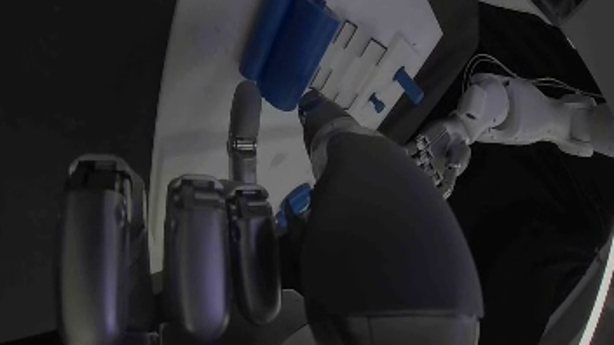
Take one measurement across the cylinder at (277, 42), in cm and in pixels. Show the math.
True size ≈ 4.1 cm
Edges: (252, 29), (318, 64)
Size in the image = √((318 − 252)² + (64 − 29)²) = 75 px
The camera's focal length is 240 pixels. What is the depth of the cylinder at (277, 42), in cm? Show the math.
Depth = focal length × true size / size in the image = 240 × 4.1 / 75 = 13.1 cm
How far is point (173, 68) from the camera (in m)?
0.118
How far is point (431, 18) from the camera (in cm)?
24.3
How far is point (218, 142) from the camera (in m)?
0.176
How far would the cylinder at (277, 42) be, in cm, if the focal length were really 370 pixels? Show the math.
Depth = focal length × true size / size in the image = 370 × 4.1 / 75 = 20.2 cm
